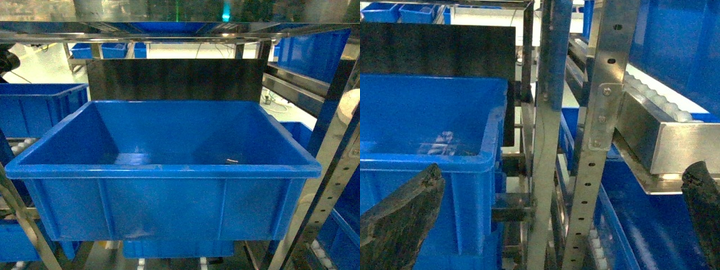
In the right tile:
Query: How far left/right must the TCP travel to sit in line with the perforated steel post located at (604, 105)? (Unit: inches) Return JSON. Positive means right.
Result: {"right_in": 3.6}
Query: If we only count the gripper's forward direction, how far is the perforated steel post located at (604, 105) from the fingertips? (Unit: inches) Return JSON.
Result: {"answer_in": 12.5}
